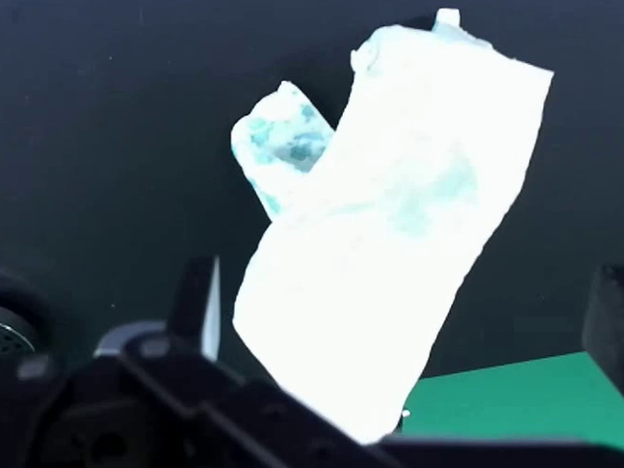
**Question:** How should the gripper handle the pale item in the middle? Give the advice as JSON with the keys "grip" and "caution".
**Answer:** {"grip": "pinch a raised edge or fold gently and lift slowly", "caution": "it looks soft and thin, so avoid pulling hard in case it tears or slips"}

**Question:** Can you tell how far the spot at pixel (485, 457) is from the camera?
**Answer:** 9.6 cm.

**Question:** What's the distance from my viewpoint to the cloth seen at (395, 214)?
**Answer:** 28.7 cm.

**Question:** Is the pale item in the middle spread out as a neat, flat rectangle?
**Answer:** No, it lies in an uneven shape, with one part sticking out to the side.

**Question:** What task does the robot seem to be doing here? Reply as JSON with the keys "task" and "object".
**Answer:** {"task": "probably picking up or handling a soft item on a dark surface", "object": "white cloth-like item with blue-green patches"}

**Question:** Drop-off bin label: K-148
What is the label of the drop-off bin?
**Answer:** K-148

